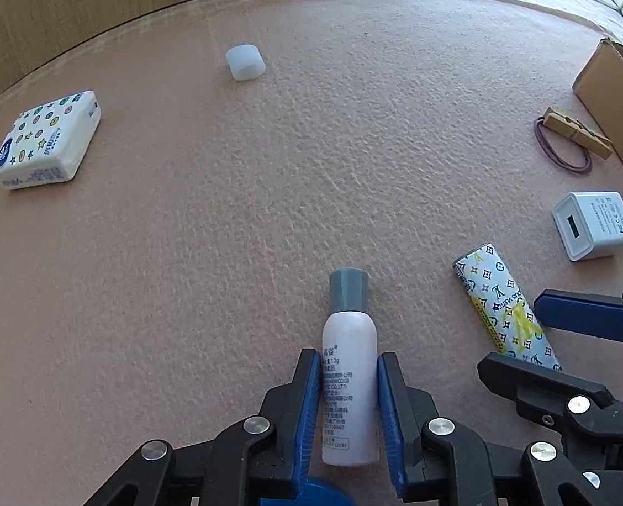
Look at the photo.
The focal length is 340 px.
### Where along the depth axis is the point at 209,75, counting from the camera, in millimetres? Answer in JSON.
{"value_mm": 197}

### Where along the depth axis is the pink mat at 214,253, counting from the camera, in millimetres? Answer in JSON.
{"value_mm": 146}

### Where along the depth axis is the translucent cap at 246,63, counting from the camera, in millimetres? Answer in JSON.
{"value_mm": 185}

